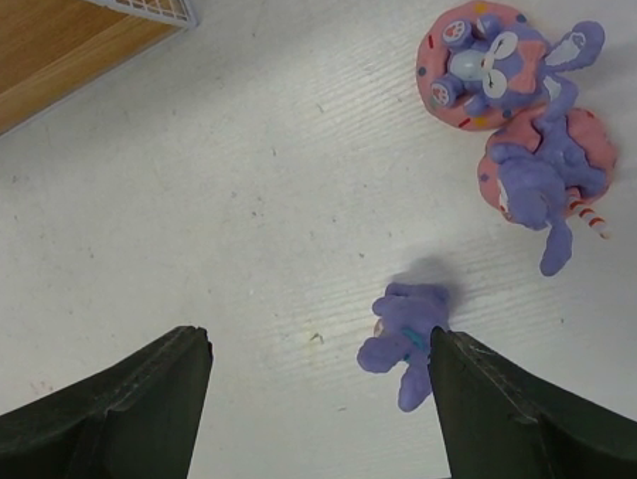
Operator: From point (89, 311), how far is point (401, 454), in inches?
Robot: 9.5
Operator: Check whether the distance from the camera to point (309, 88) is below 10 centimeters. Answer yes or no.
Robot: No.
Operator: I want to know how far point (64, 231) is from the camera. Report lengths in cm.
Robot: 39.8
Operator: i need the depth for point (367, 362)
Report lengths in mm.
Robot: 244
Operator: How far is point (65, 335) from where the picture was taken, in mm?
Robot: 418
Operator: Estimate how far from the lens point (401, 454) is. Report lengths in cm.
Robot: 34.8
